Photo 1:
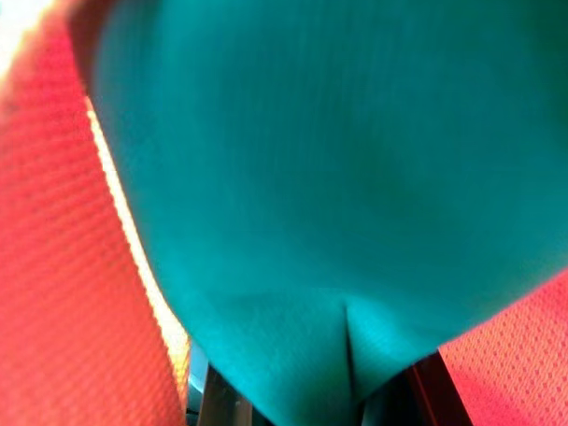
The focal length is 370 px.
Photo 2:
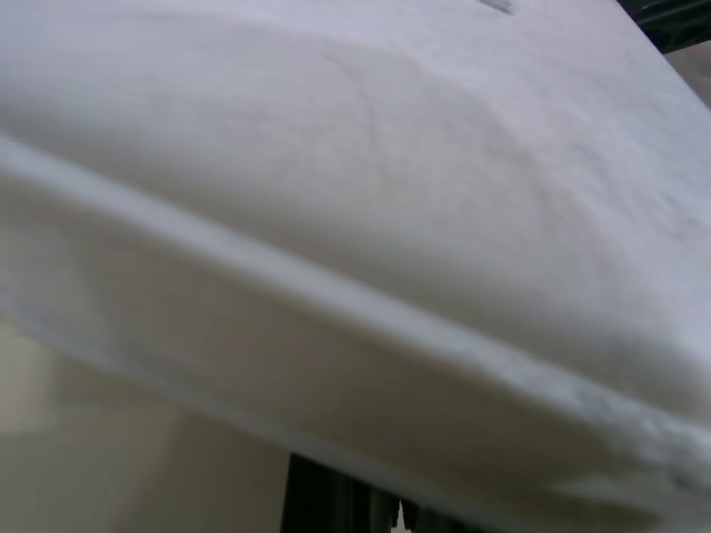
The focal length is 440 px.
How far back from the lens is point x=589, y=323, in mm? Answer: 75 mm
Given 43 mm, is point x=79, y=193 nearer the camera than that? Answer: no
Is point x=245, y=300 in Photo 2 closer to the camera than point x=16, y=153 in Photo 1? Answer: no
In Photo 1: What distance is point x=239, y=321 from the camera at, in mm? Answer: 58 mm
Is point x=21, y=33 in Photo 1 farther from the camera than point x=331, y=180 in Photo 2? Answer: no
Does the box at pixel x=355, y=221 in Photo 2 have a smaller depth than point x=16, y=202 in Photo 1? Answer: no
